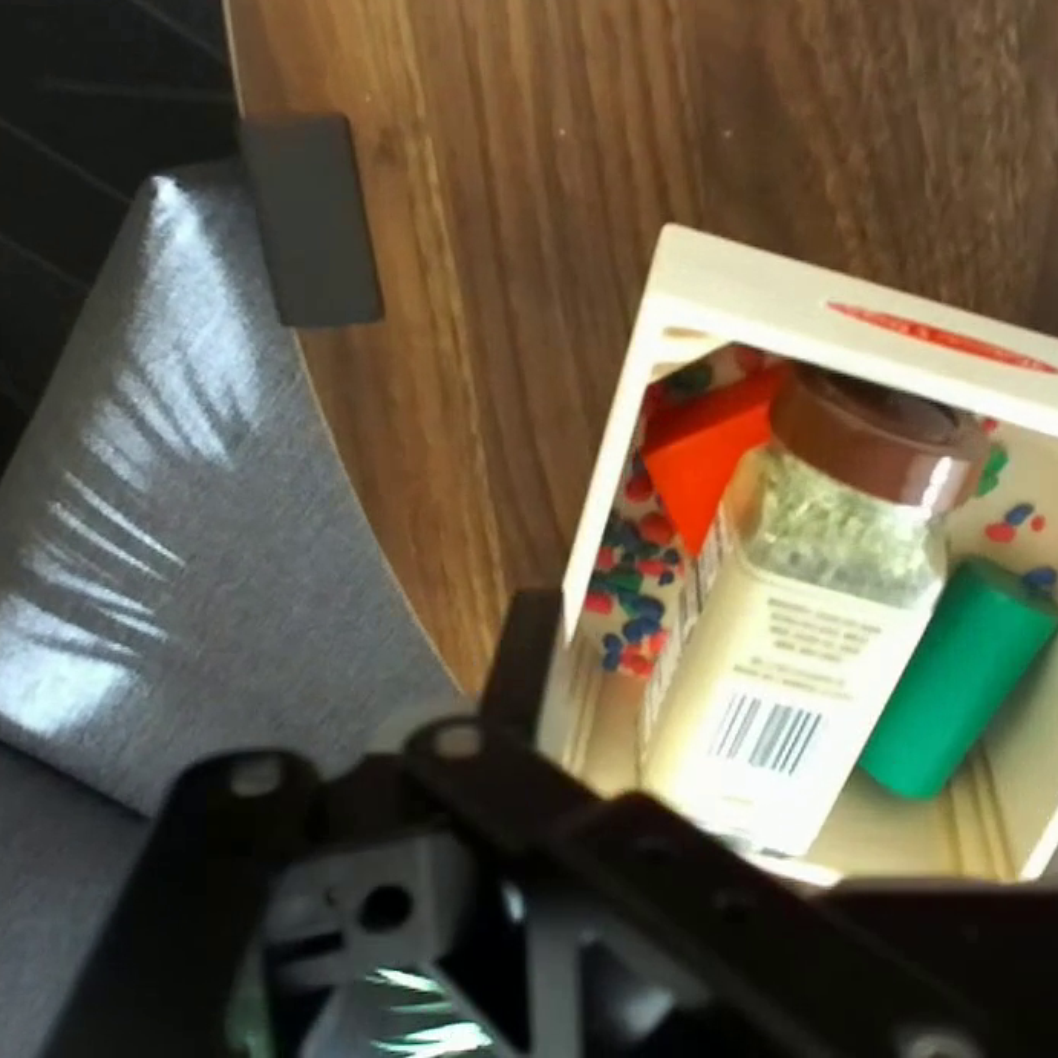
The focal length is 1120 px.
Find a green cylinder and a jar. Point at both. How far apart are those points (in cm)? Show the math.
Green cylinder: pixel (960, 675), depth ≈ 28.9 cm
Jar: pixel (800, 631), depth ≈ 22.9 cm
Gap across the image ≈ 5.2 cm
Depth gap = 28.9 - 22.9 = 6.0 cm
Distance = √(gap across the image² + depth gap²) = √(5.2² + 6.0²) = 7.9 cm
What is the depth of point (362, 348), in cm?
29.2
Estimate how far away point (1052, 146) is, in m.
0.260
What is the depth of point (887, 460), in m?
0.215
